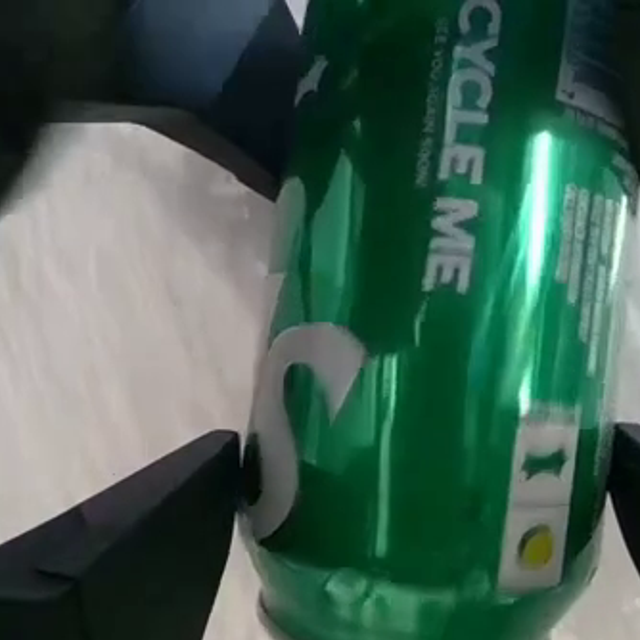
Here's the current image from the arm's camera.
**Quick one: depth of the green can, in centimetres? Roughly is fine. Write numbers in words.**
eight centimetres

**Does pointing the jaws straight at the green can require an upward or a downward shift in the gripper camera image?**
up

